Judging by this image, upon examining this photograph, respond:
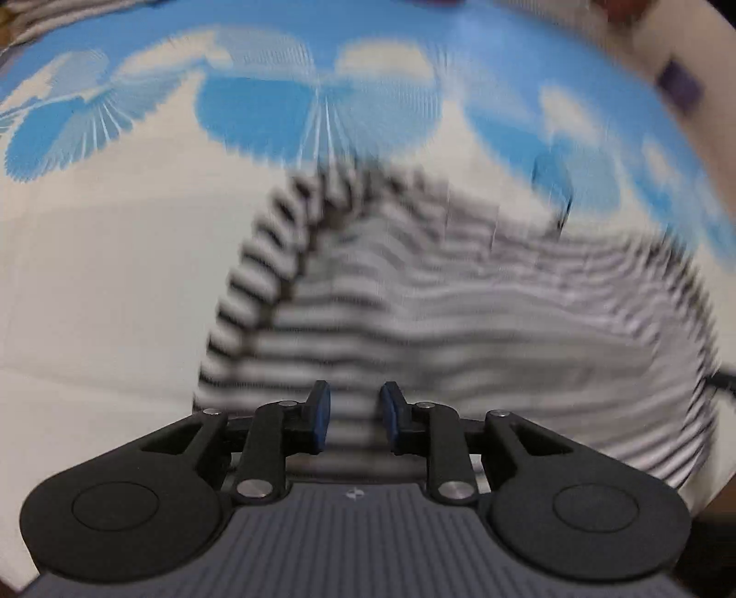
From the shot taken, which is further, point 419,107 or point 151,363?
point 419,107

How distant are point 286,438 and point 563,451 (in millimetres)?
75

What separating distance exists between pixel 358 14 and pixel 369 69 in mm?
176

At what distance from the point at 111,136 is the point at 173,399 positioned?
0.808 ft

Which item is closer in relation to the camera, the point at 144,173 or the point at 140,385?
the point at 140,385

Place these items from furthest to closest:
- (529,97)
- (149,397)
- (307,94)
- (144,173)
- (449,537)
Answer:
(529,97)
(307,94)
(144,173)
(149,397)
(449,537)

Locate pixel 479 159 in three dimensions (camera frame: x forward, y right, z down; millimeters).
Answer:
(308, 120, -149)

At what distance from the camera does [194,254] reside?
19.8 cm

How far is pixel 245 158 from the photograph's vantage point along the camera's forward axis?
239 millimetres

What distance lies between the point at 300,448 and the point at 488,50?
1.990 ft

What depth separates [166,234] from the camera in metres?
0.20

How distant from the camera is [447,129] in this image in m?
0.32

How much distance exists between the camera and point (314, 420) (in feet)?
0.31

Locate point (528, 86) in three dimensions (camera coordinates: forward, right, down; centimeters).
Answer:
(39.0, 25.5, -33.4)

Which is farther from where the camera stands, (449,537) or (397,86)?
(397,86)

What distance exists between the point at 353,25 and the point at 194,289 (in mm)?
426

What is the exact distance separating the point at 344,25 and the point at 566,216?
387mm

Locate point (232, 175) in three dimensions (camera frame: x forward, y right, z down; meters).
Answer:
(0.227, -0.098, -0.097)

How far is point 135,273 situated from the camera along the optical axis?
0.18 meters

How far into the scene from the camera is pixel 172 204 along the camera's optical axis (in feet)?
0.68

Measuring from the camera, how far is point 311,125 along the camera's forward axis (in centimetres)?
27.3

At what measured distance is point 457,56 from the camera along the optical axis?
0.38 m

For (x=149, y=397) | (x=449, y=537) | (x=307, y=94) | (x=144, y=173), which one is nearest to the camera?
(x=449, y=537)
